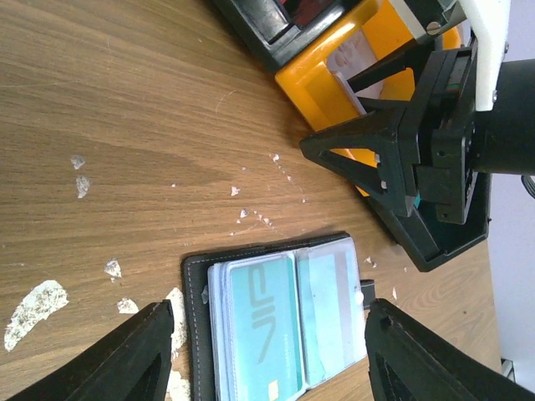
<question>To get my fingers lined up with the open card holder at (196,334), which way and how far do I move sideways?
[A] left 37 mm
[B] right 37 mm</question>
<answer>A</answer>
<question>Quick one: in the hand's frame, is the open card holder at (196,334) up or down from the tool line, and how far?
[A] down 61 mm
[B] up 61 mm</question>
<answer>A</answer>
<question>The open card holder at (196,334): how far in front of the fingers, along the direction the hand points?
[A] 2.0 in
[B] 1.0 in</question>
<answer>A</answer>
